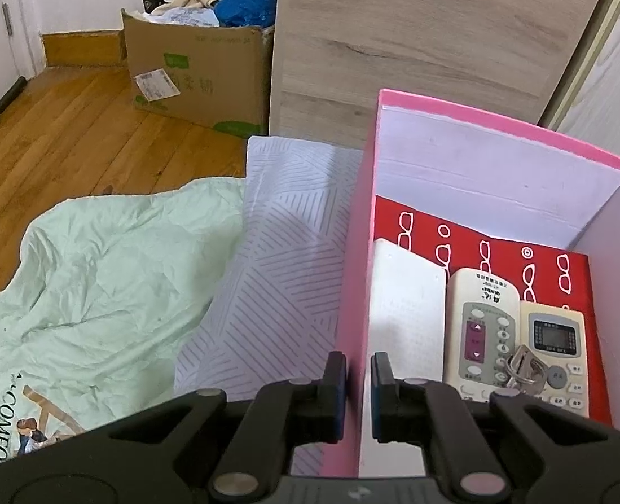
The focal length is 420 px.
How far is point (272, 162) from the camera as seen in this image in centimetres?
37.6

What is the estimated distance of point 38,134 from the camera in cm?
88.8

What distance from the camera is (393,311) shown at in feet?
0.72

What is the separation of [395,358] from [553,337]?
0.412 feet

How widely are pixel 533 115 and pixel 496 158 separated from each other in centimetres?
44.4

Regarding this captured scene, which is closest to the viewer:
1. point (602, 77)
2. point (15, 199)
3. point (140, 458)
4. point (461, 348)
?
point (140, 458)

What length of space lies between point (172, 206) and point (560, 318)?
0.66m

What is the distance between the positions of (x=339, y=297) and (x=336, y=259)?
0.03 m

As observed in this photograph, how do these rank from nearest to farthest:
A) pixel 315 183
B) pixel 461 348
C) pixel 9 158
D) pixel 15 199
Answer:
pixel 461 348 < pixel 315 183 < pixel 15 199 < pixel 9 158

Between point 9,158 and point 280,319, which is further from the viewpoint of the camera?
point 9,158

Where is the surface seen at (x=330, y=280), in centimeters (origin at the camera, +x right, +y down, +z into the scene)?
(1.4, 1.9, 28.7)

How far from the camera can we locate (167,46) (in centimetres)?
74.5

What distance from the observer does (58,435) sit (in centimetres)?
49.0

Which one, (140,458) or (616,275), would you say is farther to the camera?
(616,275)

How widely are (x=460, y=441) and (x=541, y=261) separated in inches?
10.70

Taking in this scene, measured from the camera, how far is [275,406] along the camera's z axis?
0.275 feet

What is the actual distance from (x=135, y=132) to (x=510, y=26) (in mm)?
803

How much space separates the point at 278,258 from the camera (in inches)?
11.51

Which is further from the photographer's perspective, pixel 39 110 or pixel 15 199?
pixel 39 110

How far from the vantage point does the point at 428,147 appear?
264 millimetres

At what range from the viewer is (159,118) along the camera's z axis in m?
0.93

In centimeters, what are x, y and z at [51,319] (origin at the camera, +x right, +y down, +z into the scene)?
(-40.6, 9.9, 55.9)

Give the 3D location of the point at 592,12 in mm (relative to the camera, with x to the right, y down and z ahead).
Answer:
(392, -353, 430)
